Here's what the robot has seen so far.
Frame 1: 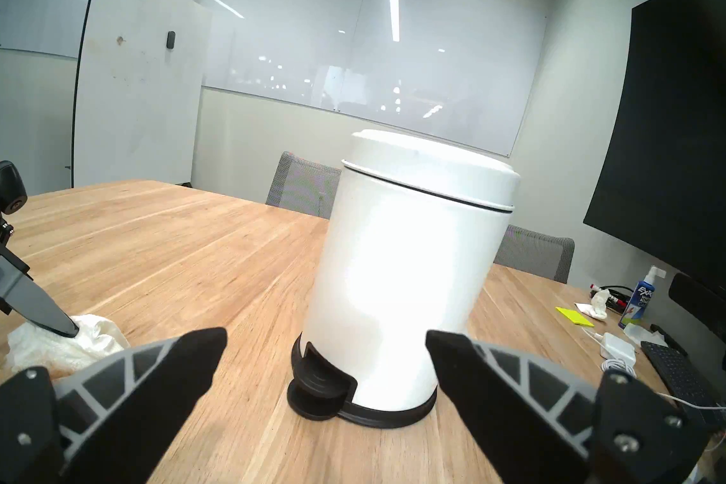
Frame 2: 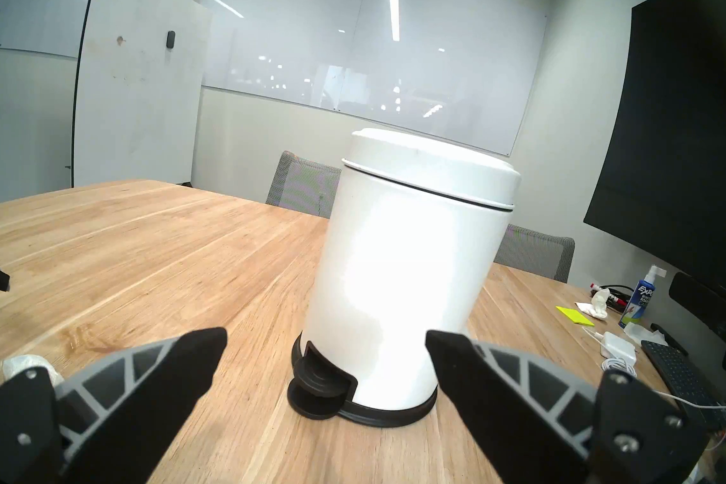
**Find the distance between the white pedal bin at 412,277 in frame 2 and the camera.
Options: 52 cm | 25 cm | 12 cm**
25 cm

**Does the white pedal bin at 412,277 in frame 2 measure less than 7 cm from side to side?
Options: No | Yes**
No

